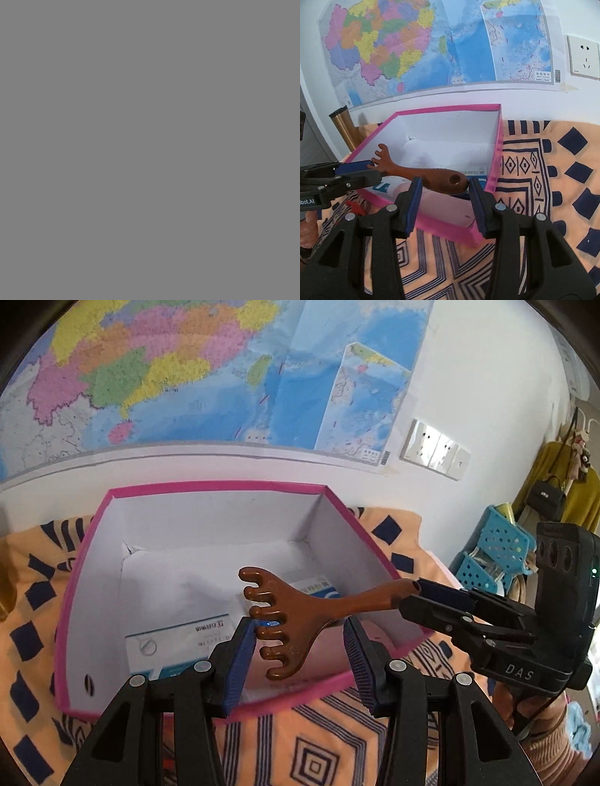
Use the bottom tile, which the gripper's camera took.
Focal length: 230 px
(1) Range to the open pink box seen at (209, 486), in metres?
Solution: The camera is 0.259 metres from the open pink box seen at (209, 486).
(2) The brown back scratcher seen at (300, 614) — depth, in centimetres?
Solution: I'd say 12.4 centimetres.
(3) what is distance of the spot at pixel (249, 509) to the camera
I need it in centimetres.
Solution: 30.4 centimetres.
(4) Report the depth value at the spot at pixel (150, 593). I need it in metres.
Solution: Approximately 0.235 metres.
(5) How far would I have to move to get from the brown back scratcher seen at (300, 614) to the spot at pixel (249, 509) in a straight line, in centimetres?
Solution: ~21.7 centimetres
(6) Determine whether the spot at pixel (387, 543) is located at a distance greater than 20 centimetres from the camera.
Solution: yes
